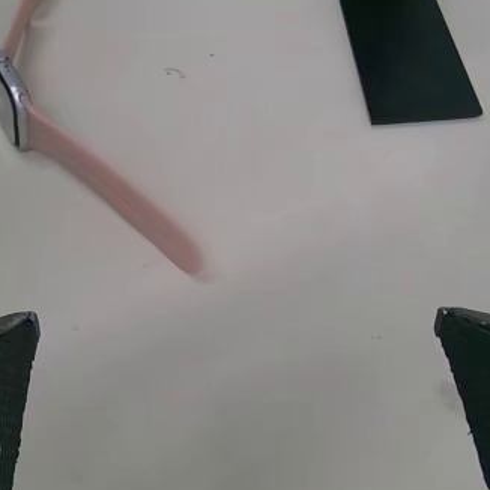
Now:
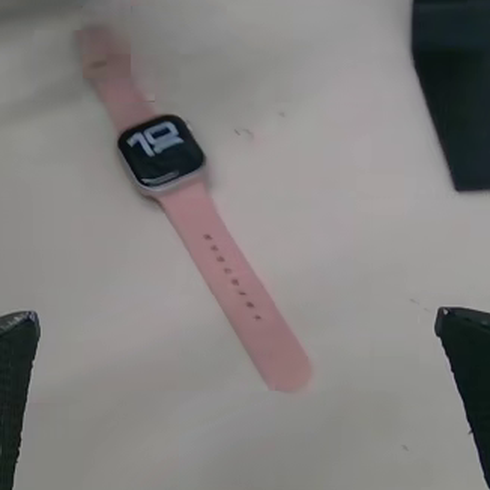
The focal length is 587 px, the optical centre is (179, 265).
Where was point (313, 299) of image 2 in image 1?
[228, 224]
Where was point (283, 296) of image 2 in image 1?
[201, 222]
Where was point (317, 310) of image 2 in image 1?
[232, 234]
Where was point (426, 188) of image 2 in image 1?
[342, 121]
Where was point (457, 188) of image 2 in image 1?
[373, 122]
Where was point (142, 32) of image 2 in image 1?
out of view
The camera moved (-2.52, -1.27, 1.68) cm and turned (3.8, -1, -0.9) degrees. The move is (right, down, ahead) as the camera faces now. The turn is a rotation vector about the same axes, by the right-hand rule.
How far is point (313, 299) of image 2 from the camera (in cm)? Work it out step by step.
In image 1: (228, 224)
Lens distortion: small
Corrected for the turn = (228, 224) rotated by (-3.8, 1, 0.9) degrees = (239, 264)
Parallax in x = 239 - 313 = -74 px
Pixels from centre = 239 - 179 = 60 px
Depth = (focal length * move right - pixels from centre * move ahead) / parallax = (587 * (-2.52) - 60 * 1.68) / (-74) = (-1479.24 - 100.8) / (-74) = -1580.04 / (-74) = 21.4 cm
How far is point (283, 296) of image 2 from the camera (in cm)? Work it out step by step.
In image 1: (201, 222)
Lens distortion: small
Corrected for the turn = (201, 222) rotated by (-3.8, 1, 0.9) degrees = (212, 261)
Parallax in x = 212 - 283 = -71 px
Pixels from centre = 212 - 179 = 33 px
Depth = (focal length * move right - pixels from centre * move ahead) / parallax = (587 * (-2.52) - 33 * 1.68) / (-71) = (-1479.24 - 55.44) / (-71) = -1534.68 / (-71) = 21.6 cm
